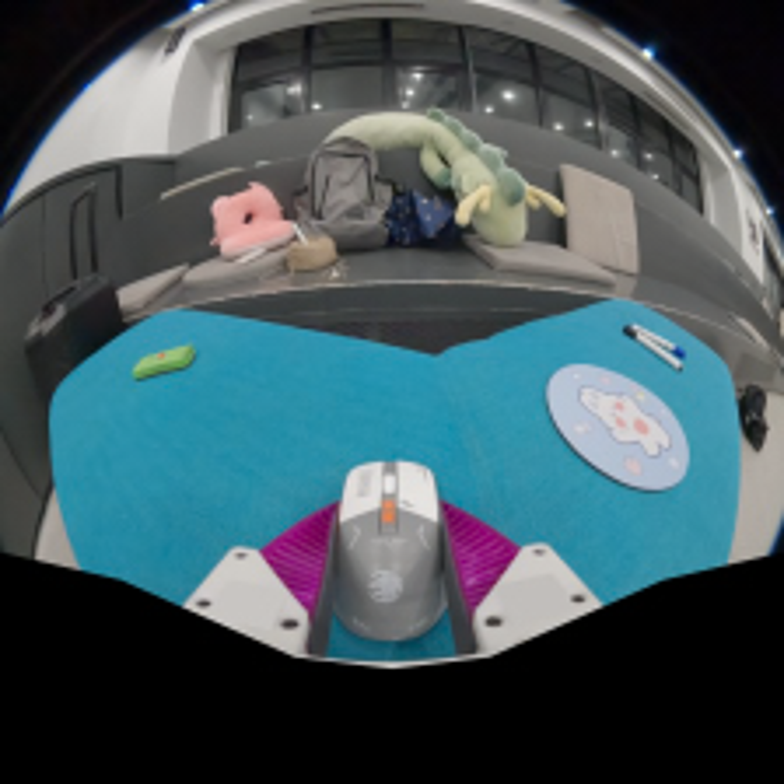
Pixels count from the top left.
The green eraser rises 2.4 cm from the table.
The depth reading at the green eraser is 35.4 cm.
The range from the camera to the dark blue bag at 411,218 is 93.9 cm.
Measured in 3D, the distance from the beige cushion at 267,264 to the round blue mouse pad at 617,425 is 89.4 cm.
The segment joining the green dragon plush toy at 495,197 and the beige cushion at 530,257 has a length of 21.7 cm.
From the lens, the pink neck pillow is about 94.2 cm away.
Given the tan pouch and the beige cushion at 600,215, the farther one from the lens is the beige cushion.
